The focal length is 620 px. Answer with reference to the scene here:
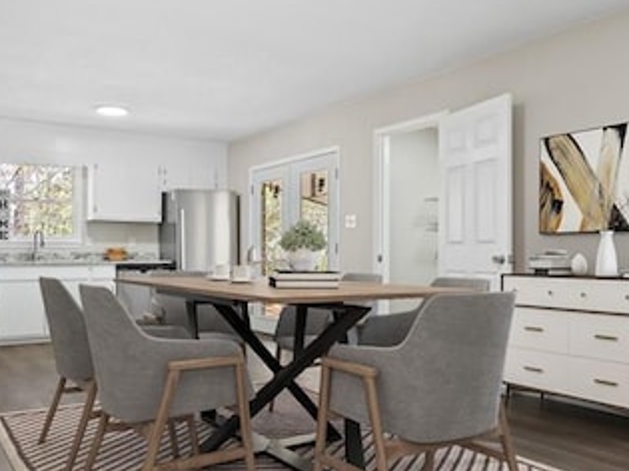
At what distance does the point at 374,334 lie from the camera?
2869mm

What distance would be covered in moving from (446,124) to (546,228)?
1.16m

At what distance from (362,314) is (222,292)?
54 cm

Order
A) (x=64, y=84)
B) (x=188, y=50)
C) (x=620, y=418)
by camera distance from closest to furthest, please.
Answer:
(x=620, y=418) → (x=188, y=50) → (x=64, y=84)

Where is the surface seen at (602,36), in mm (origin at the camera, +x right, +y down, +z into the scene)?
(1799, -1237, 3854)

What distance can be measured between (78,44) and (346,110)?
265 centimetres

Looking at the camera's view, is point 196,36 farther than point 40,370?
No

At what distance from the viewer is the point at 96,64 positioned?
491 cm

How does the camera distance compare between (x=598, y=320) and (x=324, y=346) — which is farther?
(x=598, y=320)

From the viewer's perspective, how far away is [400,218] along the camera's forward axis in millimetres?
5799

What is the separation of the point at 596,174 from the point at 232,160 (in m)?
5.23

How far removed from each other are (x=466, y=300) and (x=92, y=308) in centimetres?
124

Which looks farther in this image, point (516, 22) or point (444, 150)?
point (444, 150)

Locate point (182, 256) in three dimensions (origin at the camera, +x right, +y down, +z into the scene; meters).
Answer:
(-1.58, 0.26, 7.46)

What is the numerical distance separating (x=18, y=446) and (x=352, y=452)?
1789mm

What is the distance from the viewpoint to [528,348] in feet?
12.3

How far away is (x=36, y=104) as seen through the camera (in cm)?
620

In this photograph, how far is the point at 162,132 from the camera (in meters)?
7.57

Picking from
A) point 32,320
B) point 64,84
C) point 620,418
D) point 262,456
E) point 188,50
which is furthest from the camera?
point 32,320

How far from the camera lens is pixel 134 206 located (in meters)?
7.48

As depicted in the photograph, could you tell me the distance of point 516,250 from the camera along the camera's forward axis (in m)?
4.32

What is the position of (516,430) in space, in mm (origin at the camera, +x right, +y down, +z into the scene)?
(1121, 1083, 3369)

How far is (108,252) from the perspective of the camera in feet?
24.7
